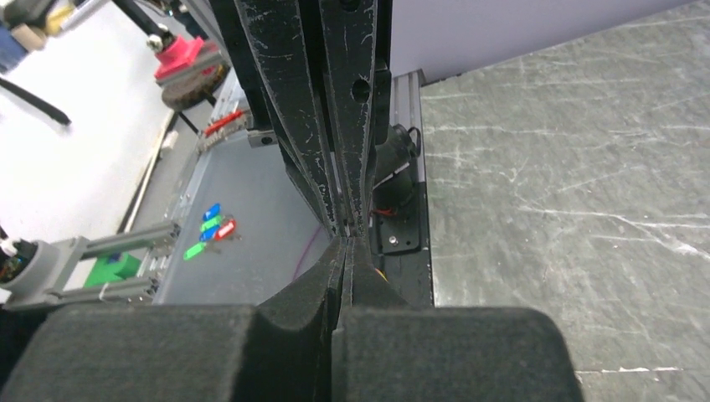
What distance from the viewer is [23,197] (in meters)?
1.941

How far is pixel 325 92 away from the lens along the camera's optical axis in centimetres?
14.5

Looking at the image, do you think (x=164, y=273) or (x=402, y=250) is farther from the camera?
(x=164, y=273)

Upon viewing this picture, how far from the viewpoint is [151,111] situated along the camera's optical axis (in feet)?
9.420

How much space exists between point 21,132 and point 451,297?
2615 millimetres

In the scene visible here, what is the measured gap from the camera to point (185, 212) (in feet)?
2.520

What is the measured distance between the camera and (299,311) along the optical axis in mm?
74

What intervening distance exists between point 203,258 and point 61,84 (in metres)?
2.452

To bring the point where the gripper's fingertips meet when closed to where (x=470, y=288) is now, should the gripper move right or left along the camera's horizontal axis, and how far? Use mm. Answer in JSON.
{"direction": "right", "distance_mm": 137}

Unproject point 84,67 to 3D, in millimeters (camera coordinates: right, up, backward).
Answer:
(-1890, 898, -2447)

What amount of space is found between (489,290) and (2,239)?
3.000 feet

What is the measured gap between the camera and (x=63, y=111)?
2.248 metres

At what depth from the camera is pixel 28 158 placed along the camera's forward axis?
2015 mm

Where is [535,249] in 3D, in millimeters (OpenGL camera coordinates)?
(206, -60, -429)

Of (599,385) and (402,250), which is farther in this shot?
(402,250)

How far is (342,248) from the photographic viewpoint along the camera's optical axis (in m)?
0.126

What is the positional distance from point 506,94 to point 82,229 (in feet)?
8.228

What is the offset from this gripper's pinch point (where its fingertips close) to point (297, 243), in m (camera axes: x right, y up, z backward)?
(-0.097, -0.052, -0.435)

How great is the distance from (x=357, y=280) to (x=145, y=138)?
3165mm

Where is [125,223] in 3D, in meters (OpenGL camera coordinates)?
(-1.595, -0.161, -2.431)

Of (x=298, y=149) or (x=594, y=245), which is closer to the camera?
(x=298, y=149)

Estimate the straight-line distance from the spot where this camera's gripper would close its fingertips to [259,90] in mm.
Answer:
84

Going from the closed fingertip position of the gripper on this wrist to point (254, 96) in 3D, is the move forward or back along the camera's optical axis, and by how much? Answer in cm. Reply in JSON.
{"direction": "forward", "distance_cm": 2.8}

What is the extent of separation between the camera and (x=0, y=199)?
1853mm

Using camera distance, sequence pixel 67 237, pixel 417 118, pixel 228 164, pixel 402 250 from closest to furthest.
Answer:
pixel 402 250
pixel 417 118
pixel 228 164
pixel 67 237

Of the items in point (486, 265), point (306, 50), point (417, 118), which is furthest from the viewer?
point (417, 118)

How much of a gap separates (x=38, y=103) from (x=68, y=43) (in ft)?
1.788
